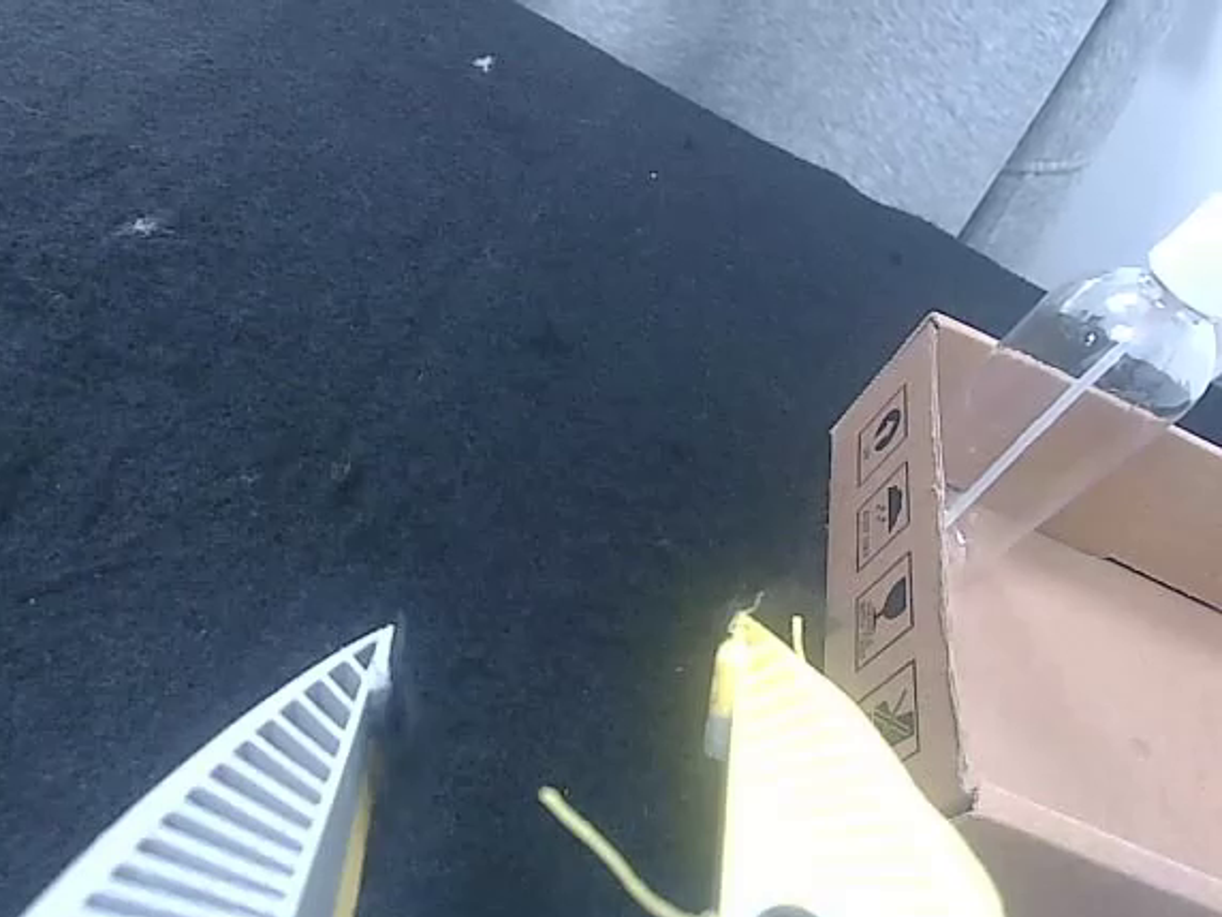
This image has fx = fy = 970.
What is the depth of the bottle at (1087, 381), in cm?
24.7
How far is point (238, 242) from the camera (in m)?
0.302
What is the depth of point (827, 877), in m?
0.084
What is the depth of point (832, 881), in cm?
8.4
